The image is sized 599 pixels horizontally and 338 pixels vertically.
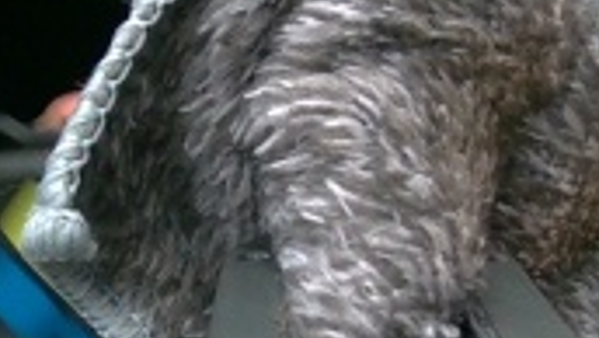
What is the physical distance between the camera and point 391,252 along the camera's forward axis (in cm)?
8.3

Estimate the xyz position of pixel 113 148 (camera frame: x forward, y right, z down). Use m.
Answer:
(0.096, -0.023, -0.002)

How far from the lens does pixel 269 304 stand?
0.269 ft

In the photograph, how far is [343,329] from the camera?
3.06 inches

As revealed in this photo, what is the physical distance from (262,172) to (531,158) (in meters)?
0.04

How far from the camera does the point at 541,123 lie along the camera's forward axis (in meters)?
0.10

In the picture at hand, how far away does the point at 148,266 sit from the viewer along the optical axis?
4.00 inches

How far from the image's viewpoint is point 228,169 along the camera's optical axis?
0.310ft

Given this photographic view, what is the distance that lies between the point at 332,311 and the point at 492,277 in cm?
2.3

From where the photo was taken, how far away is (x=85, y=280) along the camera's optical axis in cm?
10.0

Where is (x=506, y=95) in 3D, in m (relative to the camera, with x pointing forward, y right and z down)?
(0.096, 0.026, -0.009)

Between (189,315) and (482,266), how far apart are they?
0.04 meters

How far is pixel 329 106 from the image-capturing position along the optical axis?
0.09 meters

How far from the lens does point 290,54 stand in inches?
3.58

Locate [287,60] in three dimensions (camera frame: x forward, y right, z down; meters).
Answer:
(0.091, -0.001, -0.012)

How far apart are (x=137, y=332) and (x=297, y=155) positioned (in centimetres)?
3.5

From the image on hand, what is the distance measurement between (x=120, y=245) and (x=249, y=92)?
1.09 inches
